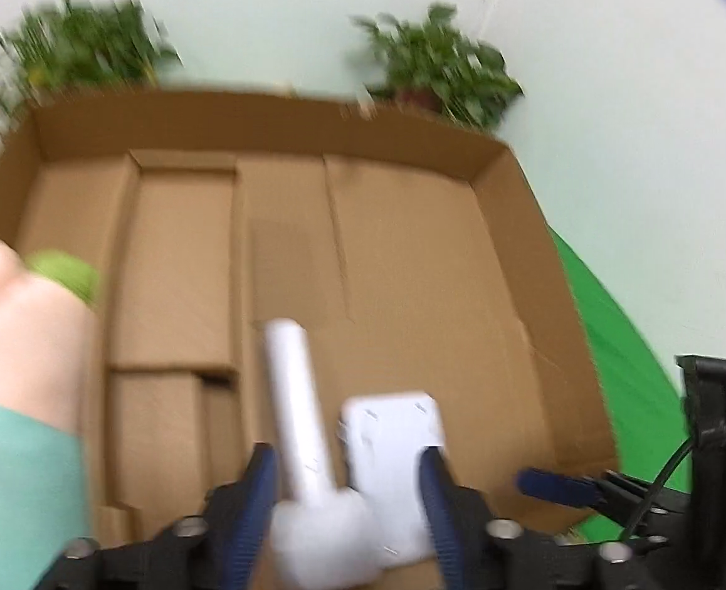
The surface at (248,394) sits 16.7 centimetres from the camera.
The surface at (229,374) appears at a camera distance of 18.1 centimetres.
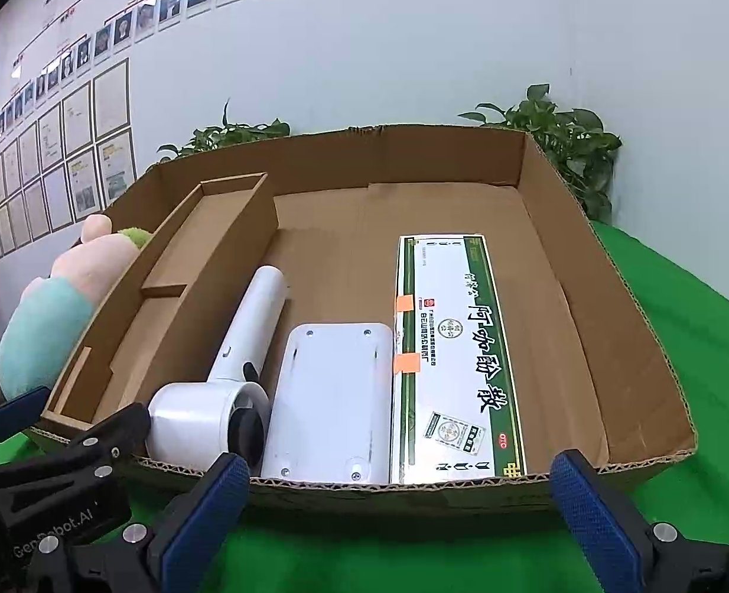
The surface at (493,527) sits 17.2 centimetres from the camera.
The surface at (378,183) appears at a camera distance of 45.0 centimetres.
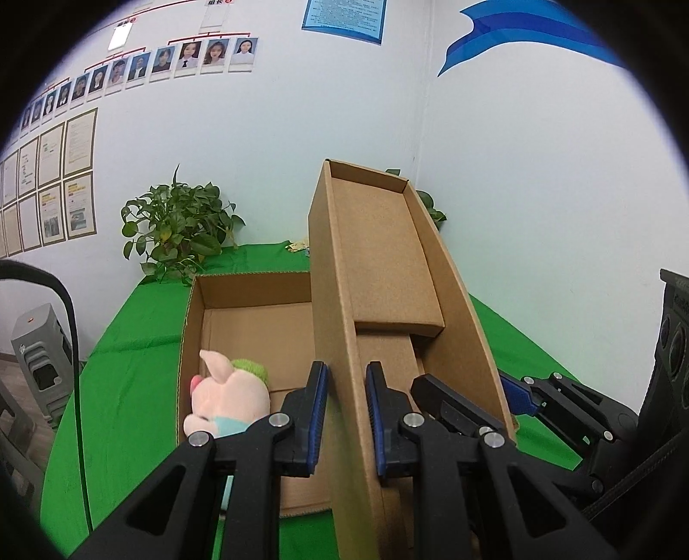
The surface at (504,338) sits 62.2 centimetres from the camera.
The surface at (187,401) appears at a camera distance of 24.2 centimetres.
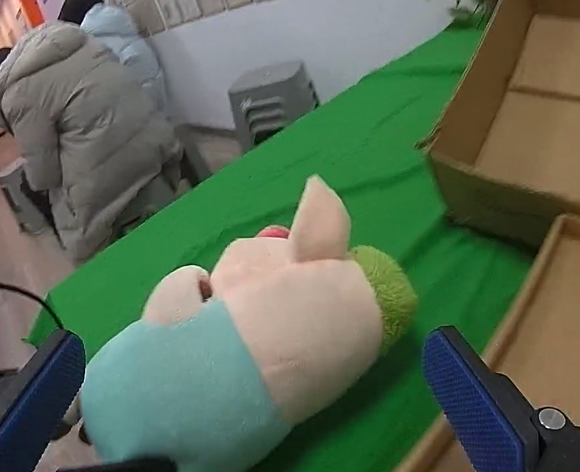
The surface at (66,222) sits 127.8 centimetres from the camera.
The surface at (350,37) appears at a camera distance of 145.5 centimetres.
